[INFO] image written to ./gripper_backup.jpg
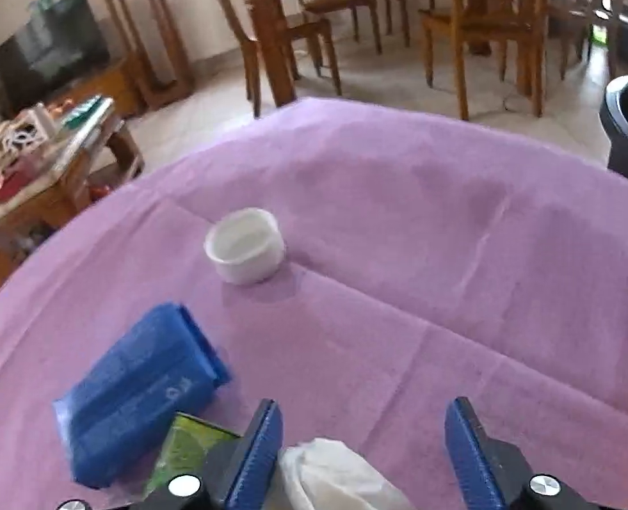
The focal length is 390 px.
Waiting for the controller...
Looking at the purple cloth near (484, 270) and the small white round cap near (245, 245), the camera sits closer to the purple cloth.
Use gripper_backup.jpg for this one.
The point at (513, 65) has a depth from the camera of 189.3 cm.
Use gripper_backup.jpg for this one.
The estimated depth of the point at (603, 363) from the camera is 13.4 cm.
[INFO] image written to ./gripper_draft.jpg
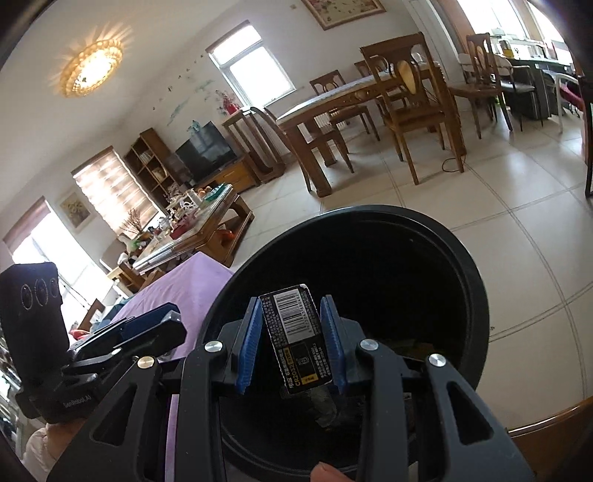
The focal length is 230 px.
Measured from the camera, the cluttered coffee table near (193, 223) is 188.9 cm away.
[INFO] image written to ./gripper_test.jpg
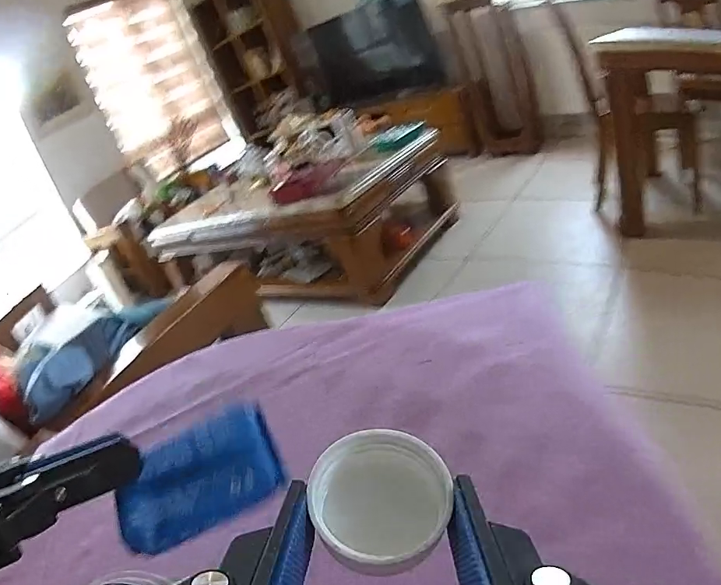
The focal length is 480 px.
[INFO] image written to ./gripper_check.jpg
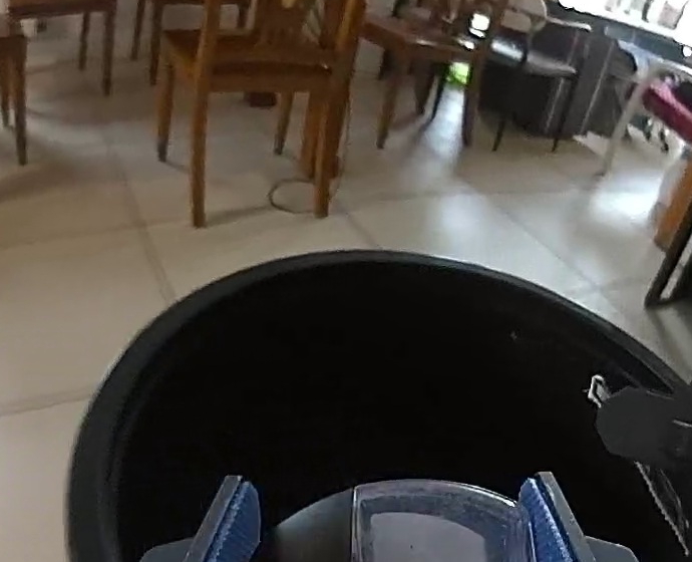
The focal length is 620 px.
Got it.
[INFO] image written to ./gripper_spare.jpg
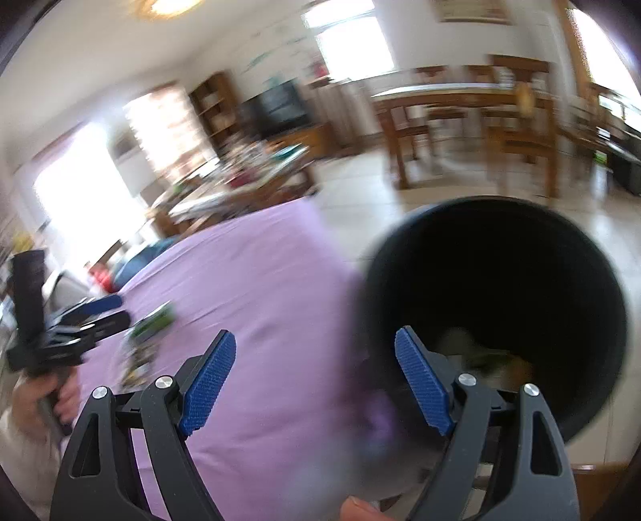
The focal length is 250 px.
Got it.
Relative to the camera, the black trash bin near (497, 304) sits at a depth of 24.2 cm.
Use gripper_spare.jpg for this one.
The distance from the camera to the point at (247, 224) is 41.3 cm.
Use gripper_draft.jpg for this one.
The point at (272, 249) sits 26.5 cm from the camera.
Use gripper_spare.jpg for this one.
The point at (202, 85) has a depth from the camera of 299.0 cm.
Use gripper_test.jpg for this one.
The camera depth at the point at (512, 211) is 214.4 cm.
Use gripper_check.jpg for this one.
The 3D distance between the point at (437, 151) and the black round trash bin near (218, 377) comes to 226.3 cm.
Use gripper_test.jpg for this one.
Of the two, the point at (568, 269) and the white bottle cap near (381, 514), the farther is the point at (568, 269).
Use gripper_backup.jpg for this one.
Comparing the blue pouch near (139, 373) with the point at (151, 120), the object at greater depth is the point at (151, 120).
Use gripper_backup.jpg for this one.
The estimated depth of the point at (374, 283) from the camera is 19.5 cm.
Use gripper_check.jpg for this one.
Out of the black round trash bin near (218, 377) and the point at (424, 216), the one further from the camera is the point at (424, 216).
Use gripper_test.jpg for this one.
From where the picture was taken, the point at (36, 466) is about 15.0 cm away.
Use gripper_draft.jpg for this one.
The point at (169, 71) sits 249.9 cm from the camera.
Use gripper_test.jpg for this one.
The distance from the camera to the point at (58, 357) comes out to 86.7 cm.
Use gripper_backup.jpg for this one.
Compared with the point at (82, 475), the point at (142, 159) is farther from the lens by 197.3 cm.
